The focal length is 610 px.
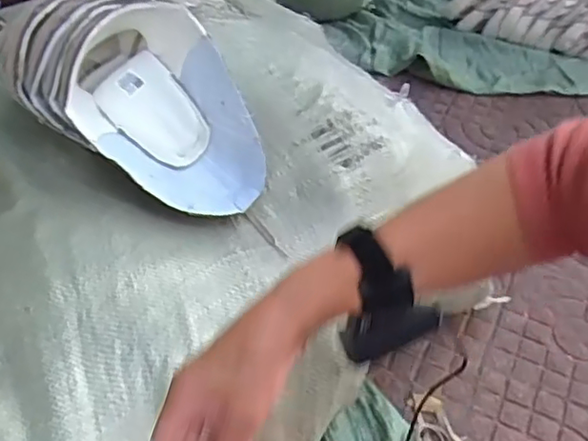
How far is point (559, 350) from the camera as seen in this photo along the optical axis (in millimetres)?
1000

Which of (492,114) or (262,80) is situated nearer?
(262,80)

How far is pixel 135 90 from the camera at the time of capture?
25.75 inches

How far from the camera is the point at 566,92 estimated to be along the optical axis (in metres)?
1.482

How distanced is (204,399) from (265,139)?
39.0 centimetres

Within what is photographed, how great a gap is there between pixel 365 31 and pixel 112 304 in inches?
48.93

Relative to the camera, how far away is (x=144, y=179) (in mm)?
628

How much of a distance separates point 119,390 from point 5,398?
9.5 cm

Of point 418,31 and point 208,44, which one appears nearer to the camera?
point 208,44

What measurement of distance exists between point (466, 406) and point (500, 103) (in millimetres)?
801

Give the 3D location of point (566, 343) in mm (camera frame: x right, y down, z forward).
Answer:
(431, 194, 1008)

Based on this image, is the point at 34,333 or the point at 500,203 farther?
the point at 34,333

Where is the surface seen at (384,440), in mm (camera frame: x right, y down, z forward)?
(124, 303, 864)

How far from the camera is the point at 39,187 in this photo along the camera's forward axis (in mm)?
635

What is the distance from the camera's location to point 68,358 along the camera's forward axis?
0.539 meters

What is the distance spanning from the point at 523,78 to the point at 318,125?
96.8 cm

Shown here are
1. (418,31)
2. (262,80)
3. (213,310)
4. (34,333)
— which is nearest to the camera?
(34,333)

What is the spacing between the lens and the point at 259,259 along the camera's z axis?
65.6 centimetres

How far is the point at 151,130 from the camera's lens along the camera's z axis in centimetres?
65.2

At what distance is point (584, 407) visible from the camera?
927 mm

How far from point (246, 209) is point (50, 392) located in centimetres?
26.7

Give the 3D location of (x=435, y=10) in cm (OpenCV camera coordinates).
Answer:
(37.4, -55.8, 164.3)

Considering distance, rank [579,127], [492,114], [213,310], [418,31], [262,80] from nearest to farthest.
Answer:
[579,127], [213,310], [262,80], [492,114], [418,31]
